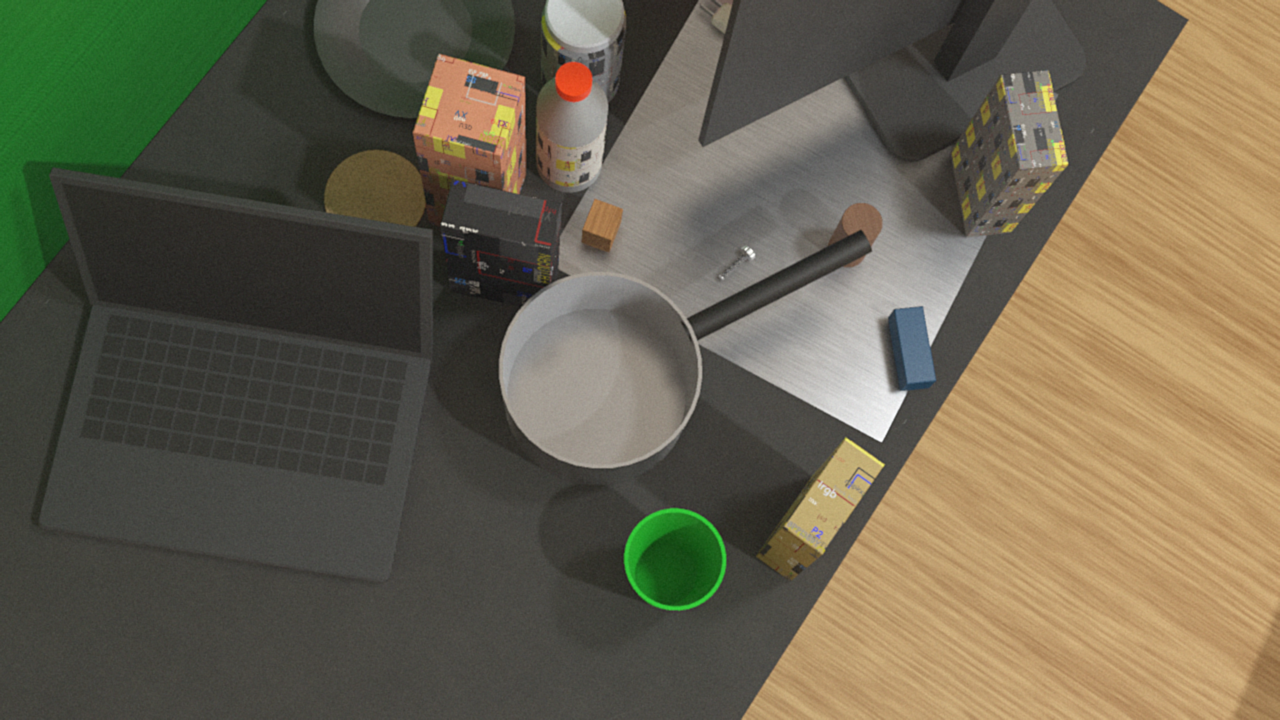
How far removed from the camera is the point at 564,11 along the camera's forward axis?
1.414m

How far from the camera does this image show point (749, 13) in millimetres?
1215

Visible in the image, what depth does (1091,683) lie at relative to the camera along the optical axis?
2.304 metres

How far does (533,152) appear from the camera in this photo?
5.019ft

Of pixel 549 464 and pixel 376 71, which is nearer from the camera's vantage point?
pixel 549 464

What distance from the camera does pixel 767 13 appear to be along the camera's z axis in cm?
123.4

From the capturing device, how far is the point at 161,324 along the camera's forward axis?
4.766 ft

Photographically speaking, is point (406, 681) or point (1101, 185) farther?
point (1101, 185)

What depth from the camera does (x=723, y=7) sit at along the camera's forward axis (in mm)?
1561

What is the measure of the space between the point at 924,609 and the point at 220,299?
48.82 inches

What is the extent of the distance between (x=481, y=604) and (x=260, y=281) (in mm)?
332

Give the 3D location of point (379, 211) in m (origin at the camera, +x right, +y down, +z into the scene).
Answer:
(-0.236, -0.135, 1.501)

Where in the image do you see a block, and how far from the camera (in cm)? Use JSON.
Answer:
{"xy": [911, 348], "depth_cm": 147.4}

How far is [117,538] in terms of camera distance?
140.4cm

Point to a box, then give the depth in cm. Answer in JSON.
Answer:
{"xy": [500, 243], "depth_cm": 133.0}

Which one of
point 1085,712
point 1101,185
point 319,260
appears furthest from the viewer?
point 1101,185

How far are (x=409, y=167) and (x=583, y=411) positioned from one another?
278 mm

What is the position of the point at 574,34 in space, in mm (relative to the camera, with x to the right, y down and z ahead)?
(-56, -277, 1409)

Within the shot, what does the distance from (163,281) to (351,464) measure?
22.3 cm
